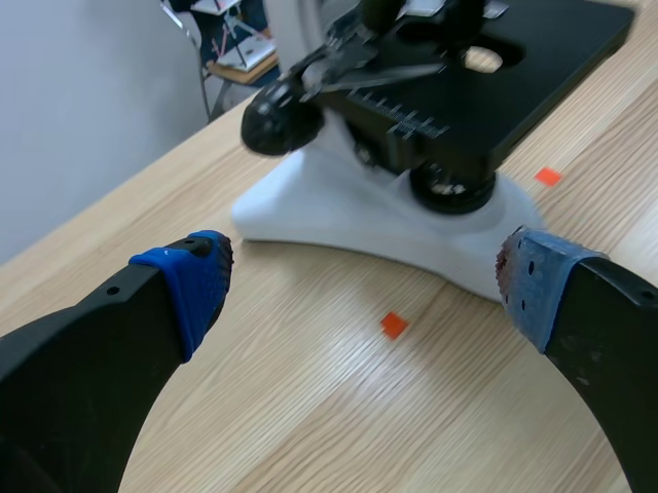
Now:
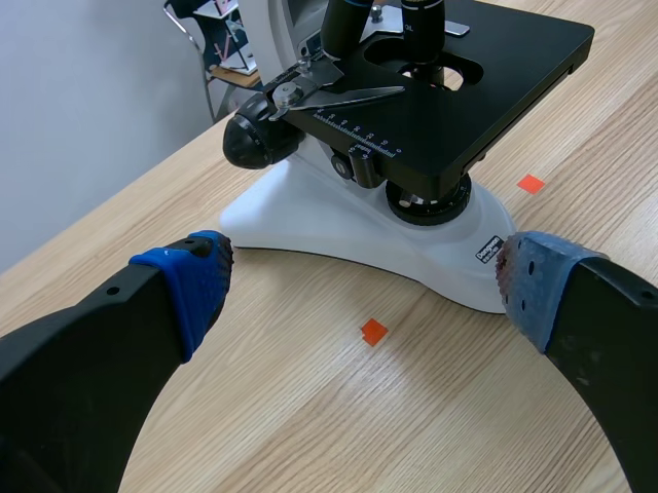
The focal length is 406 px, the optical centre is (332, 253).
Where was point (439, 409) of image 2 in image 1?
[465, 403]
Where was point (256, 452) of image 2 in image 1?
[275, 450]
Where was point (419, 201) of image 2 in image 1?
[445, 190]
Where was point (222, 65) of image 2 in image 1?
[219, 61]
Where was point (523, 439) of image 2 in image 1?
[553, 433]
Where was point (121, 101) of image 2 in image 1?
[116, 96]
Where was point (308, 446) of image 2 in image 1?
[330, 443]
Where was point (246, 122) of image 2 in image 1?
[264, 109]
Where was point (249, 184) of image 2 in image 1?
[262, 174]
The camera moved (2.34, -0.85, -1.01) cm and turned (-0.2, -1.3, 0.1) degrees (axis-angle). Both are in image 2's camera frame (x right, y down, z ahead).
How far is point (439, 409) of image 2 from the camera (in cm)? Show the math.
Match in image 1: (465, 403)
Lens distortion: small
Without the rotation = (465, 403) rotated by (0.2, 1.3, -0.1) degrees = (475, 402)
Shift in x = 475 - 439 = 36 px
Pixels from centre = 475 - 332 = 143 px
Depth = (focal length · move right - pixels from centre · move ahead) / shift = (406 · 2.34 - 143 · (-1.01)) / 36 = (950.04 - (-144.43)) / 36 = 1094.47 / 36 = 30.4 cm
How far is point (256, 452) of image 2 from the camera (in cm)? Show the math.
Match in image 1: (275, 450)
Lens distortion: small
Without the rotation = (275, 450) rotated by (0.2, 1.3, -0.1) degrees = (285, 448)
Shift in x = 285 - 256 = 29 px
Pixels from centre = 285 - 332 = -47 px
Depth = (focal length · move right - pixels from centre · move ahead) / shift = (406 · 2.34 - (-47) · (-1.01)) / 29 = (950.04 - 47.47) / 29 = 902.57 / 29 = 31.1 cm
